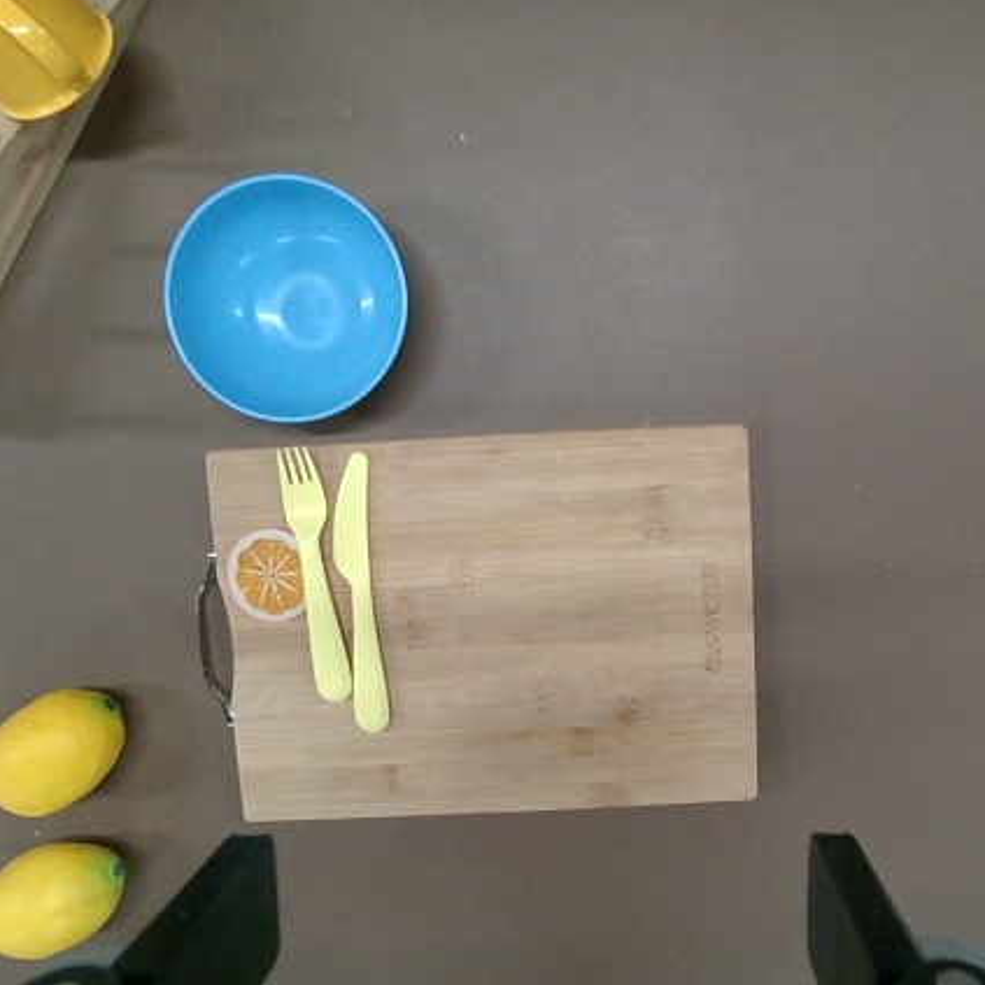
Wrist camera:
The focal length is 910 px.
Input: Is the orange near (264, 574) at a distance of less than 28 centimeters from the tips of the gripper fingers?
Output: no
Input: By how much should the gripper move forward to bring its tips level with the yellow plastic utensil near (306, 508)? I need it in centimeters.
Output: 38.3 centimeters
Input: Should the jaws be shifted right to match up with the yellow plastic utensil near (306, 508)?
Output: no
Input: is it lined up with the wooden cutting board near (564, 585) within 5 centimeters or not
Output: yes
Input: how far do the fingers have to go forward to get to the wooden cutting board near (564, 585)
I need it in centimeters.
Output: 39.0 centimeters
